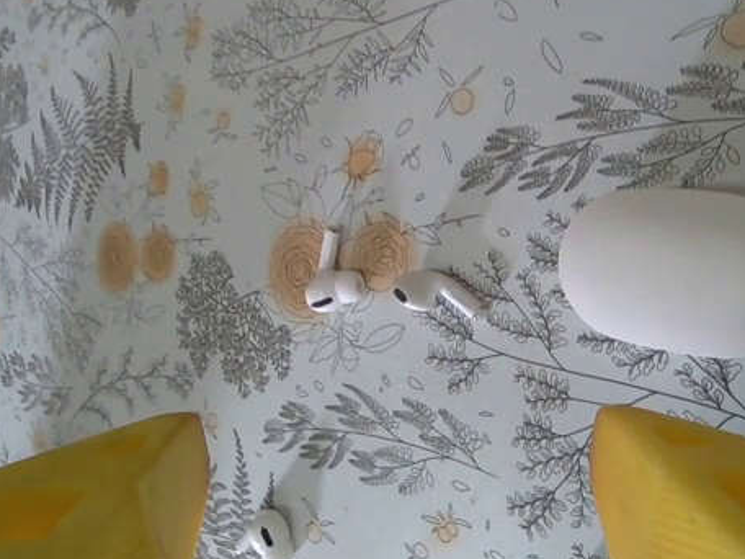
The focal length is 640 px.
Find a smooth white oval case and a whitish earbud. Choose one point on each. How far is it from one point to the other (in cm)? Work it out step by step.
Smooth white oval case: pixel (690, 272), depth: about 15.2 cm
Whitish earbud: pixel (265, 535), depth: about 25.3 cm
Offset across the image: about 16.9 cm
Depth offset = 25.3 - 15.2 = 10.1 cm
Total distance = sqrt(offset across the image^2 + depth offset^2) = sqrt(16.9^2 + 10.1^2) = 19.7 cm
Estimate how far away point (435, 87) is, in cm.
23.3
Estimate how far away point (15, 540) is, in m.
0.06
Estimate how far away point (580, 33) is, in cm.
20.0
